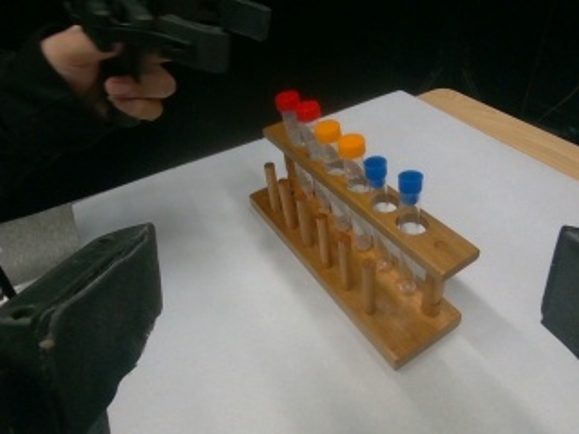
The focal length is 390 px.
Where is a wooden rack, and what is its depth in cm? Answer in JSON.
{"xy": [402, 320], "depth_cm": 30.0}
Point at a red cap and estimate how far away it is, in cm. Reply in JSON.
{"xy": [290, 102], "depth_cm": 34.0}
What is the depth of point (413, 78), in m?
1.54
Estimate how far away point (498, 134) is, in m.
0.55
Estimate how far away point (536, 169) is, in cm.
45.0
